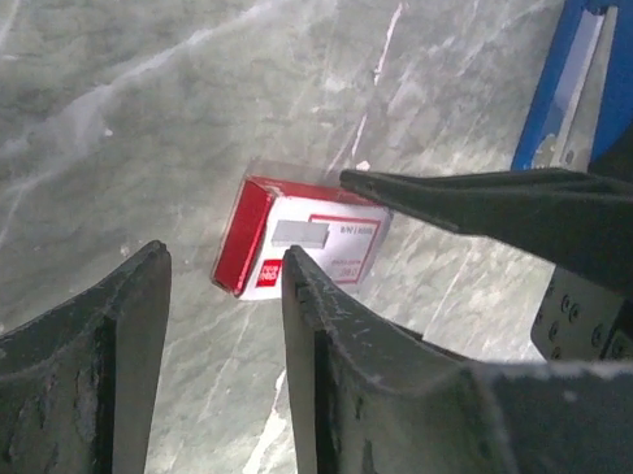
By how much, and which way, is the red-and-white box at column 311, row 216 off to the side of the gripper, in cm?
2.7 cm right.
The blue stapler at column 594, row 101 is on the left or the right of the end effector?
Right.
Along the approach axis only, how far from the fingertips to the blue stapler at column 594, row 101, in cm?
14.4 cm.
Give me the depth of the red-and-white box at column 311, row 216. (Unit: cm)
18.7 cm.
